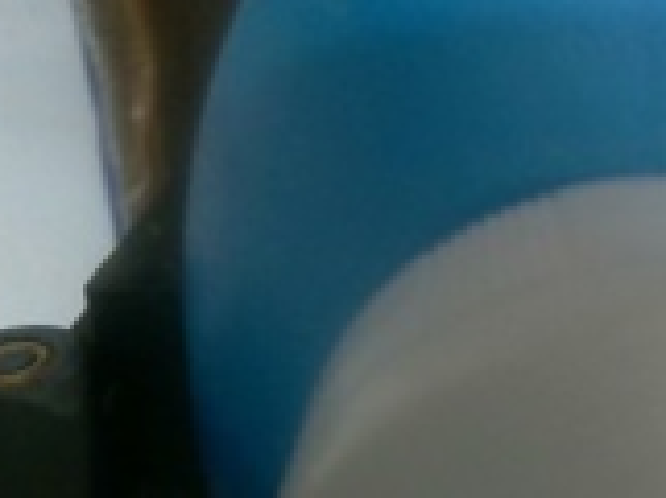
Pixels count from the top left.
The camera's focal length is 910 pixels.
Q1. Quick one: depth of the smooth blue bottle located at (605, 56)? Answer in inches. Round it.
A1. about 3 in

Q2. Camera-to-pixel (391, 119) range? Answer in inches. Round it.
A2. about 3 in

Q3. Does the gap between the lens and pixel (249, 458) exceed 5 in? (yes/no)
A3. no

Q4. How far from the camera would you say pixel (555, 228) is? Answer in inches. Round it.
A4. about 3 in

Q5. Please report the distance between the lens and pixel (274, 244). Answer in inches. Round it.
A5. about 3 in

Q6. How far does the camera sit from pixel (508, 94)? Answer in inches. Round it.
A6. about 3 in

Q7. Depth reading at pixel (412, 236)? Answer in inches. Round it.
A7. about 3 in

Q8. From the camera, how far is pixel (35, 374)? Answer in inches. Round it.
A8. about 4 in

